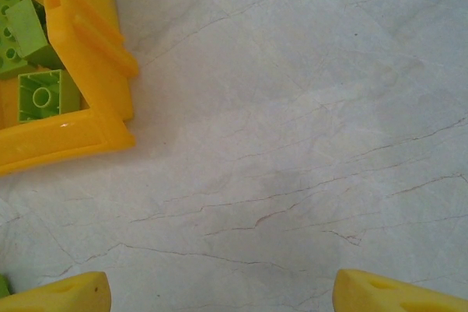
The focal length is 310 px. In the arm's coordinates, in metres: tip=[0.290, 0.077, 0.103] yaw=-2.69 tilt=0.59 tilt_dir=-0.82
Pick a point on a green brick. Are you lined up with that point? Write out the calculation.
Green brick: at (49, 94)
Going straight down, the gripper lands at: (250, 244)
Gap right in the picture ~ -0.120 m
Gap up in the picture ~ 0.094 m
Picture right, in the arm's axes = (cos(yaw), sin(yaw)) = (cos(-2.69), sin(-2.69)) = (-0.900, -0.436)
Picture up, in the arm's axes = (-sin(yaw), cos(yaw)) = (0.436, -0.900)
Move = gap right * picture right + gap up * picture up = -0.120 * (-0.900, -0.436) + 0.094 * (0.436, -0.900) = (0.149, -0.032) m
Target = tip + move = (0.290, 0.077) + (0.149, -0.032) = (0.439, 0.045) m
Length of the move = sqrt(0.149**2 + (-0.032)**2) = 0.152 m
Lined up (within 0.02 m)? 0.152 >= 0.02, so no
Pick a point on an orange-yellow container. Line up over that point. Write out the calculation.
Orange-yellow container: at (87, 40)
Going straight down, the gripper lands at: (250, 244)
Gap right in the picture ~ -0.068 m
Gap up in the picture ~ 0.103 m
Picture right, in the arm's axes = (cos(yaw), sin(yaw)) = (cos(-2.69), sin(-2.69)) = (-0.900, -0.436)
Picture up, in the arm's axes = (-sin(yaw), cos(yaw)) = (0.436, -0.900)
Move = gap right * picture right + gap up * picture up = -0.068 * (-0.900, -0.436) + 0.103 * (0.436, -0.900) = (0.106, -0.063) m
Target = tip + move = (0.290, 0.077) + (0.106, -0.063) = (0.396, 0.014) m
Length of the move = sqrt(0.106**2 + (-0.063)**2) = 0.123 m
Lined up already (within 0.02 m)? 0.123 >= 0.02, so no
